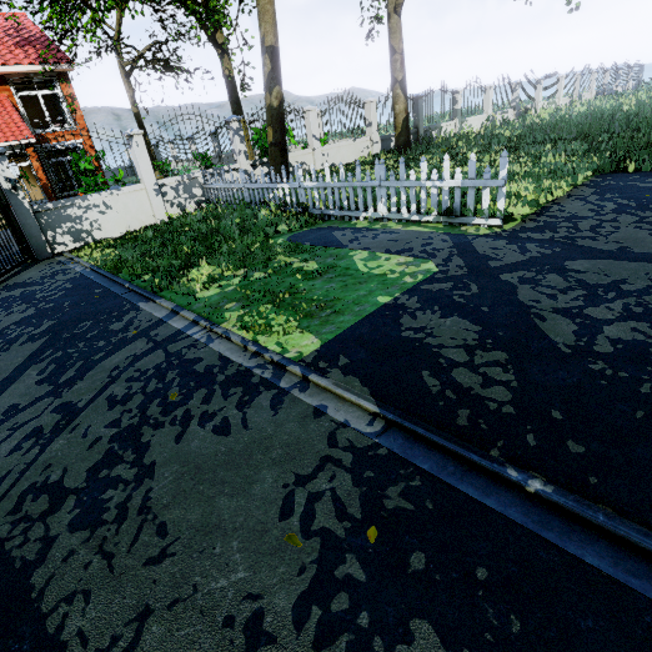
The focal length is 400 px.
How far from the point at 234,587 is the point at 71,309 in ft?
19.1

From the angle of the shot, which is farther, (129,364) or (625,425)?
(129,364)

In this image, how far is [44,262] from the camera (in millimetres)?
9763

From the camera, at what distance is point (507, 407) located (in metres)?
2.88

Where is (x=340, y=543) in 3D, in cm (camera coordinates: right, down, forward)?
(8, 118, 211)

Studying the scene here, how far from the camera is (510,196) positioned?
6986mm

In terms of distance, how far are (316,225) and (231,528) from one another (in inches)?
295

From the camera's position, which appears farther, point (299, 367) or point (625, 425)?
point (299, 367)

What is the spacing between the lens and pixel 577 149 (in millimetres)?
10116

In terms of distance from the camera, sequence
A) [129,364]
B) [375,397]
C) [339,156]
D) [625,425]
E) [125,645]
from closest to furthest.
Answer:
[125,645], [625,425], [375,397], [129,364], [339,156]

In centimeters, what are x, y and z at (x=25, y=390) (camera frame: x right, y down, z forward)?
(-315, 68, 408)

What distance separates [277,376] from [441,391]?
148 cm

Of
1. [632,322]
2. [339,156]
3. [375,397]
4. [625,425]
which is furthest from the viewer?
[339,156]

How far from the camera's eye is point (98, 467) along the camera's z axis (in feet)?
9.44

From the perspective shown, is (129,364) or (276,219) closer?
(129,364)

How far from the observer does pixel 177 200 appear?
12.4 metres

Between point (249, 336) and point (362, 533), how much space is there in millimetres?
2822

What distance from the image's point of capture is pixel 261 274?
6348mm

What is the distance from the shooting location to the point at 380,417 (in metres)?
3.02

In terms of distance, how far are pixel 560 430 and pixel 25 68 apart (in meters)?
25.8

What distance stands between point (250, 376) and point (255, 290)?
2206mm

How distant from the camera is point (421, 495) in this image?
234 cm

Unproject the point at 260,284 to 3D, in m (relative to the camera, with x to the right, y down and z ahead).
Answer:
(-0.98, -0.61, 5.93)
